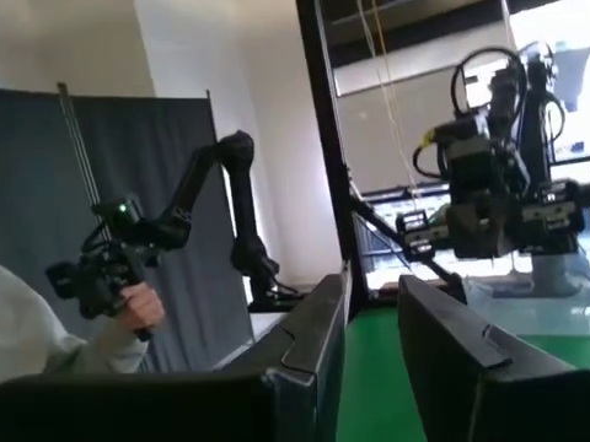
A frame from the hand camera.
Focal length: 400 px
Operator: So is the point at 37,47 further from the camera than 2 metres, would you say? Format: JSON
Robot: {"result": true}
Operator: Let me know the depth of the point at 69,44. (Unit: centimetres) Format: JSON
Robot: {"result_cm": 240.1}
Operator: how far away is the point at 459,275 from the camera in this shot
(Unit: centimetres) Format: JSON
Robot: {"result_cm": 73.3}
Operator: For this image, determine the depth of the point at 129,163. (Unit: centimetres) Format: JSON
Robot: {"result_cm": 217.3}
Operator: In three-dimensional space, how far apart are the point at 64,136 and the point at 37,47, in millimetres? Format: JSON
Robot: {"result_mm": 811}
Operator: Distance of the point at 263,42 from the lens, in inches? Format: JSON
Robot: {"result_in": 127.0}
